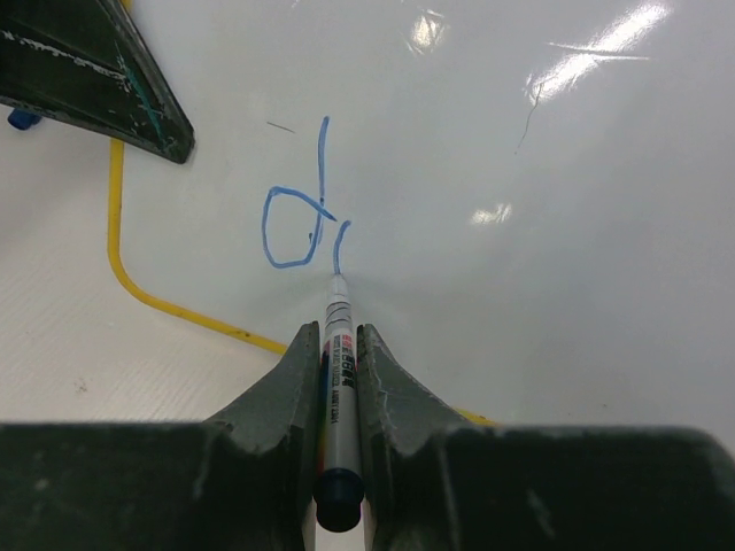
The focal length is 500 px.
the point at [22, 367] depth estimate - 245mm
estimated 3D distance, the point at [430, 388] to the point at [22, 367] - 207mm
distance from camera to the point at [480, 348] - 222mm
